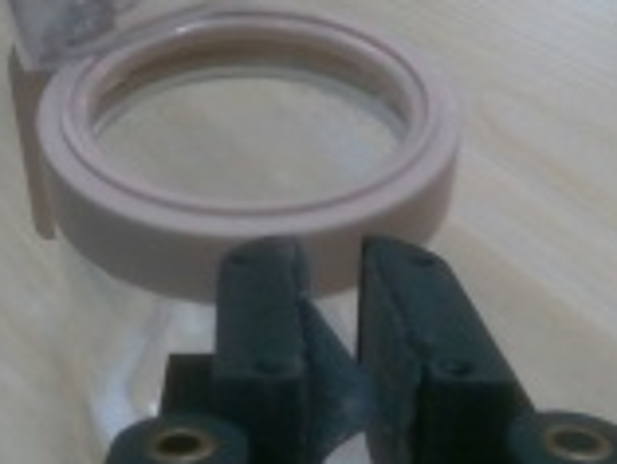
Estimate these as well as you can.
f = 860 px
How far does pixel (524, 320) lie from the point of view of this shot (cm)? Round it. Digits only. 25
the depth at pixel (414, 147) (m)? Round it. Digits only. 0.15
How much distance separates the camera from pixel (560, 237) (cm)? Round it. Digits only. 28
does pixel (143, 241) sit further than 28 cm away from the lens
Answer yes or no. No.
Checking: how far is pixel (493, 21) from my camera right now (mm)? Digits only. 389
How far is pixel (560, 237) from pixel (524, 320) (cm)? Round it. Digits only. 4
